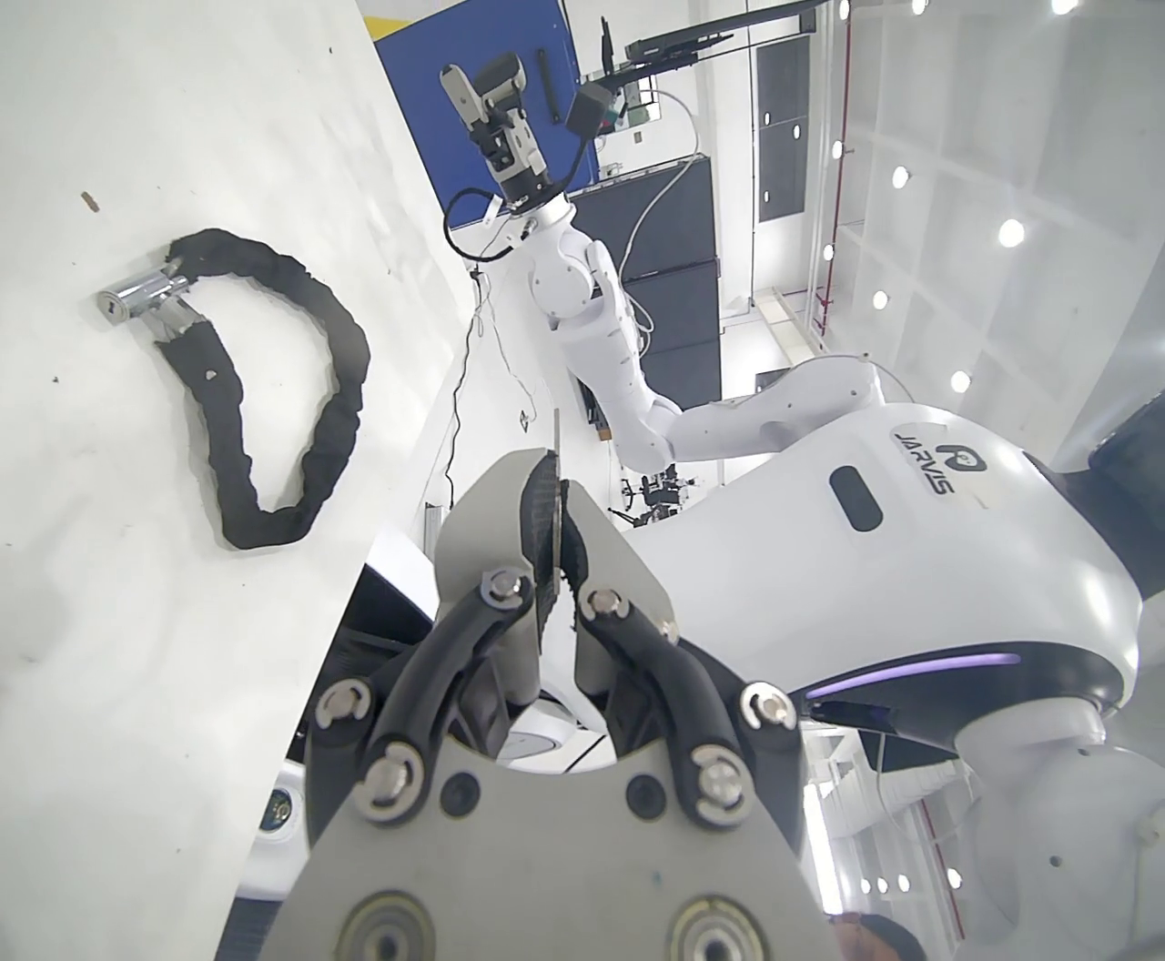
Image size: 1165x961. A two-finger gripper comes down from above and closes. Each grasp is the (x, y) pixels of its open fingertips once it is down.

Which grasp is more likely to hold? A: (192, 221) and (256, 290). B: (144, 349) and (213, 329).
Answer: B

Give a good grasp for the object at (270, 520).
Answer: [[299, 430], [333, 498]]

